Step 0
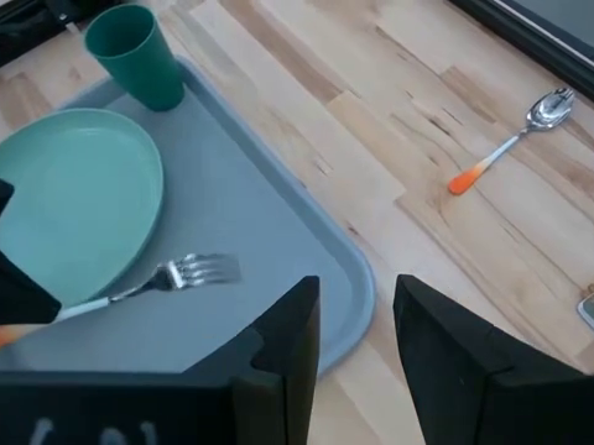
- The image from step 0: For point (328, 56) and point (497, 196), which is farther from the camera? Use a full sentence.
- Checking point (328, 56) against point (497, 196), the farther from the camera turns out to be point (328, 56).
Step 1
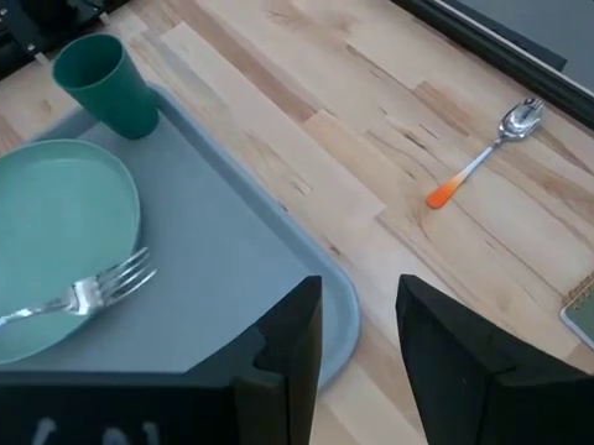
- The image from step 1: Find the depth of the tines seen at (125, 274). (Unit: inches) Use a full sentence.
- The camera sees the tines seen at (125, 274) at a depth of 16.7 inches.
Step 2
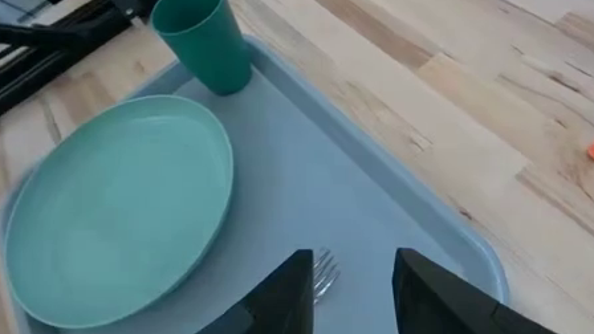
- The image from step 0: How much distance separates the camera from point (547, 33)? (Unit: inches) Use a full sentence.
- Measured from the camera, point (547, 33) is 17.8 inches away.
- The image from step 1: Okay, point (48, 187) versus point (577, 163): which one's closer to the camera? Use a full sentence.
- Of point (48, 187) and point (577, 163), the lower depth value goes to point (577, 163).
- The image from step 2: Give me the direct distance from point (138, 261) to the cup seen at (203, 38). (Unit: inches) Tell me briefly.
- Straight-line distance, point (138, 261) to the cup seen at (203, 38): 8.8 inches.
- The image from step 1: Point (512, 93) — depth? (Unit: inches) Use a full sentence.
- From where the picture was taken, point (512, 93) is about 17.9 inches away.
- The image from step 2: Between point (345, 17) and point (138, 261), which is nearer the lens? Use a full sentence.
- Weighing point (138, 261) against point (345, 17) for camera distance, the nearer is point (138, 261).
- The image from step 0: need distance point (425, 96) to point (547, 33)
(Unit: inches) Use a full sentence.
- The distance of point (425, 96) from point (547, 33) is about 6.4 inches.
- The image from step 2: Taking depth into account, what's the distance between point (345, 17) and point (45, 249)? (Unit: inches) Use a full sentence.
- Point (345, 17) and point (45, 249) are 16.4 inches apart.
